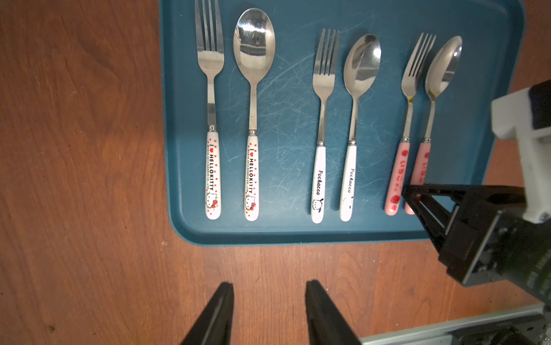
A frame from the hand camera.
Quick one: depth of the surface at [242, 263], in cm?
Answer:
around 22.6 cm
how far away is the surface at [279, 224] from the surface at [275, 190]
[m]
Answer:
around 0.039 m
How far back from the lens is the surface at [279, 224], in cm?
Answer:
around 21.9 cm
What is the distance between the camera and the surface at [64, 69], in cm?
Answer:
around 15.9 cm
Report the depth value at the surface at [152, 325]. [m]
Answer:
around 0.221 m
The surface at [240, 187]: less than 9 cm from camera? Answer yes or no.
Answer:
no
